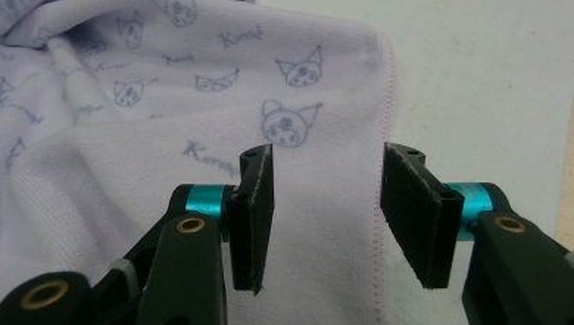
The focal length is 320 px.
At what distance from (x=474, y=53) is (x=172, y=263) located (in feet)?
0.66

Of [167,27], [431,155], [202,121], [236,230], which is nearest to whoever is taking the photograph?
[236,230]

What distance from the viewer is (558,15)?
0.20m

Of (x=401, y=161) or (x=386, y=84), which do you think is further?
(x=386, y=84)

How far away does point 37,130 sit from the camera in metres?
0.18

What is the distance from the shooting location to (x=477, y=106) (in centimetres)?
16.0

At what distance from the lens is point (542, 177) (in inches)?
5.23

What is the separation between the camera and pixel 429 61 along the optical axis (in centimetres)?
18.5

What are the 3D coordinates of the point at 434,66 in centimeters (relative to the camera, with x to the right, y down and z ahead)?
(8.6, -5.5, 18.1)

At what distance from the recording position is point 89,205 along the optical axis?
0.14 meters

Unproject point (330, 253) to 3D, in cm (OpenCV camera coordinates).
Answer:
(1.6, 3.3, 11.7)

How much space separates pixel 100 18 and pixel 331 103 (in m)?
0.16

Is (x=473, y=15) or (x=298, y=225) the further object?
(x=473, y=15)

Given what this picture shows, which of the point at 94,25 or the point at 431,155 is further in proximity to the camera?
the point at 94,25

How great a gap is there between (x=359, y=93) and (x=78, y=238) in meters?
0.14

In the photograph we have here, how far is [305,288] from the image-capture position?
0.377 ft

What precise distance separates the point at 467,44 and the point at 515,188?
0.335 feet

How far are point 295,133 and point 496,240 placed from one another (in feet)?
0.36

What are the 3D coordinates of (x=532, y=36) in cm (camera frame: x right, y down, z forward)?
(14.8, -7.7, 18.7)

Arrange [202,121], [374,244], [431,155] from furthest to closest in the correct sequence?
[202,121] > [431,155] > [374,244]

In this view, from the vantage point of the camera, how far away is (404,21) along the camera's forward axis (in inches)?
8.34

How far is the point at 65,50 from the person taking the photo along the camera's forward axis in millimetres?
206

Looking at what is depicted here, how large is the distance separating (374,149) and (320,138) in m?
0.03
